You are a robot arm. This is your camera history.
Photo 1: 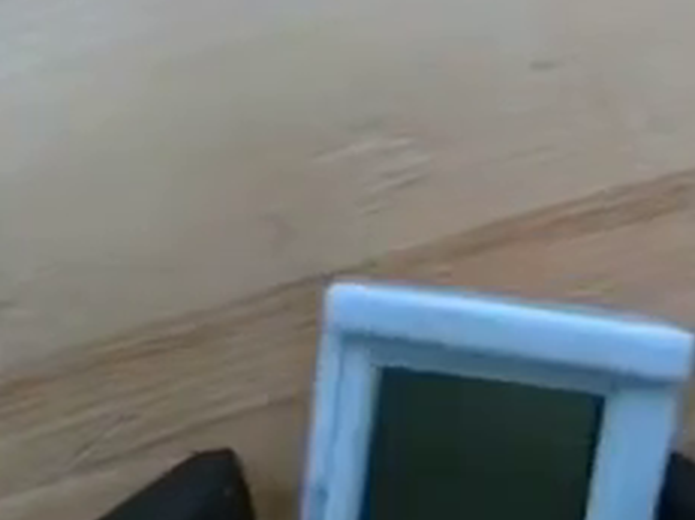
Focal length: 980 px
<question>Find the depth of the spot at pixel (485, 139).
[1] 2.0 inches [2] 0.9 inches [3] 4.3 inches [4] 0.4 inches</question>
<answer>[3] 4.3 inches</answer>
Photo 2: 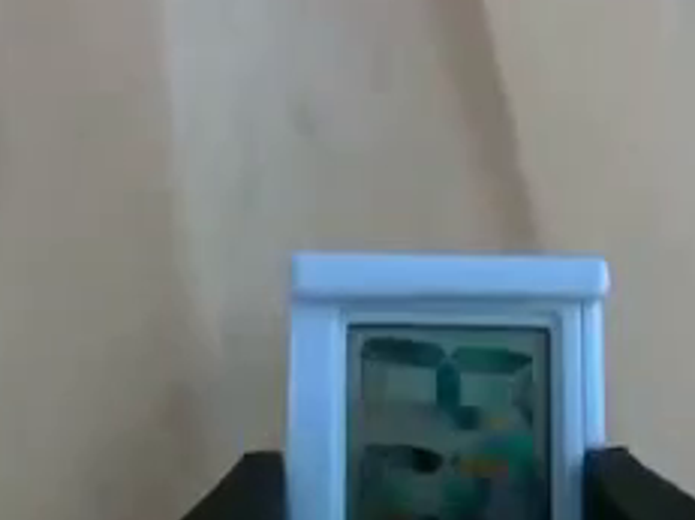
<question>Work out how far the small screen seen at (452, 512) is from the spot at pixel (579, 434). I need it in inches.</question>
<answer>0.6 inches.</answer>
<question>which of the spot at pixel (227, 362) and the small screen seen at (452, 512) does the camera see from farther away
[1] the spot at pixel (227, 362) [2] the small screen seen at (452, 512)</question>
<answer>[1] the spot at pixel (227, 362)</answer>
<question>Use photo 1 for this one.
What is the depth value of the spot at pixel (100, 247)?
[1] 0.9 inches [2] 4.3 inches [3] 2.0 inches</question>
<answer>[2] 4.3 inches</answer>
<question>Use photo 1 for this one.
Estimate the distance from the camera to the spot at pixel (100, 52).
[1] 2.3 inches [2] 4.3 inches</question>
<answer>[2] 4.3 inches</answer>
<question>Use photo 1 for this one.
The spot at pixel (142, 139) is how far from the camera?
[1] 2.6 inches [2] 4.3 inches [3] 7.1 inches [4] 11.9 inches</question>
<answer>[2] 4.3 inches</answer>
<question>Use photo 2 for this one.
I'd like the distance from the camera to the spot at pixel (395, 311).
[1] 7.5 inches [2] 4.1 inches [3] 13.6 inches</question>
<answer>[2] 4.1 inches</answer>
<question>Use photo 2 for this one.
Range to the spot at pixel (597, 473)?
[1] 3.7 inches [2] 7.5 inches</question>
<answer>[1] 3.7 inches</answer>
